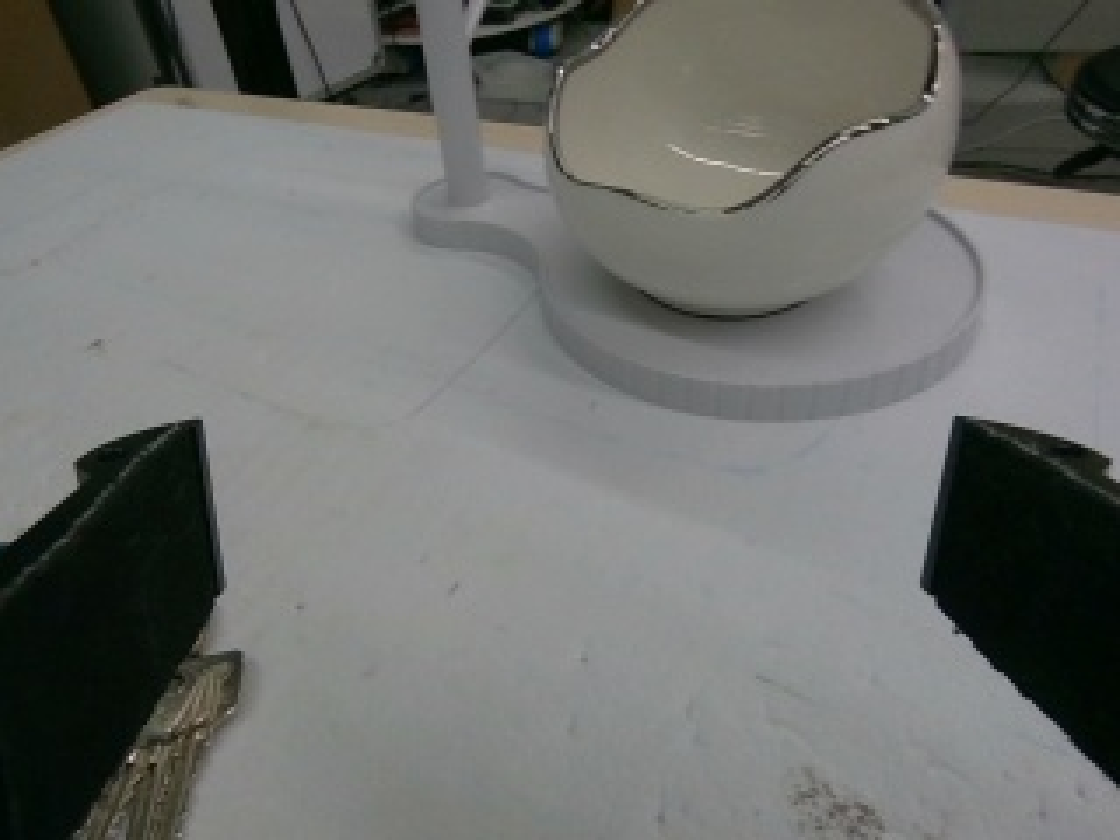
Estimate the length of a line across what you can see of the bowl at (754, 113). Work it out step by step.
Physical size ≈ 12.7 cm
Opposite edges: (547, 157), (950, 157)
Size in the image = 950 - 547 = 403 px
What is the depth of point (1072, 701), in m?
0.07
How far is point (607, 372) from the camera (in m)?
0.28
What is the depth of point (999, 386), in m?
0.26
